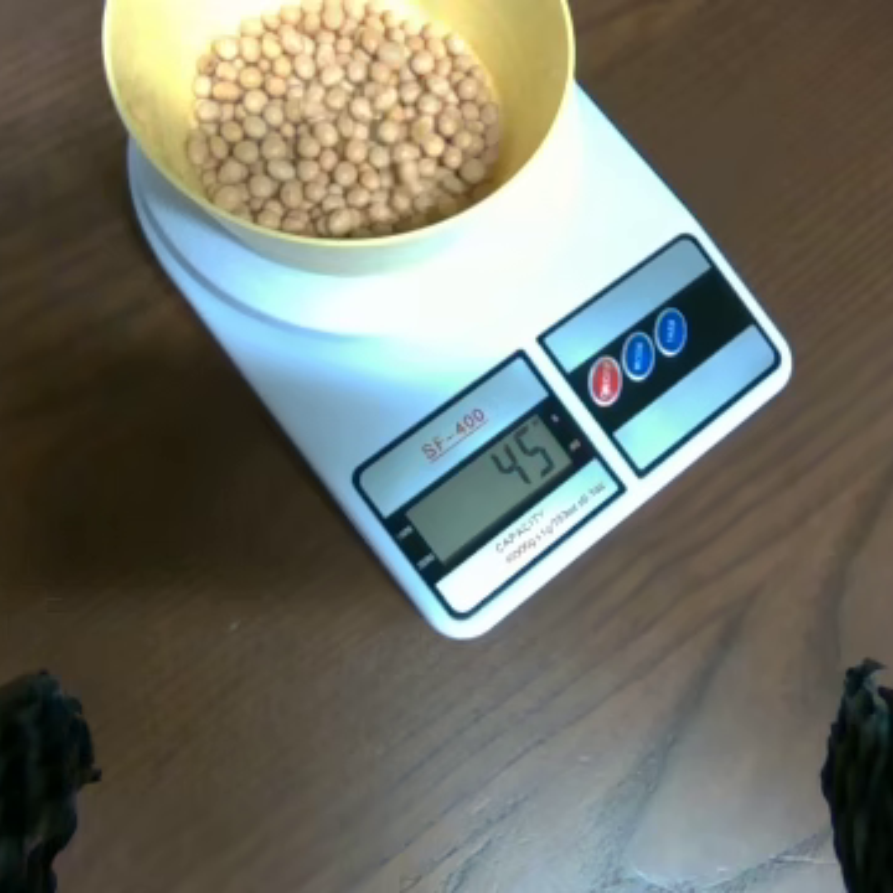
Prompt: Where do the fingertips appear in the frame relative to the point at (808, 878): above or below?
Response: above

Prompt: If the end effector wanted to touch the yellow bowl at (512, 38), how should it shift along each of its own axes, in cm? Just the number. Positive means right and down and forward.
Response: 1.3, -7.7, 18.6

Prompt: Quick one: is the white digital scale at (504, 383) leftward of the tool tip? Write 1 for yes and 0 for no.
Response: 0

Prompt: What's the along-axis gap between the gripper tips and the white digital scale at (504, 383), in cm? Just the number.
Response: 16.1

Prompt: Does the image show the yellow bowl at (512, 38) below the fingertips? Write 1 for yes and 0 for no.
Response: 0

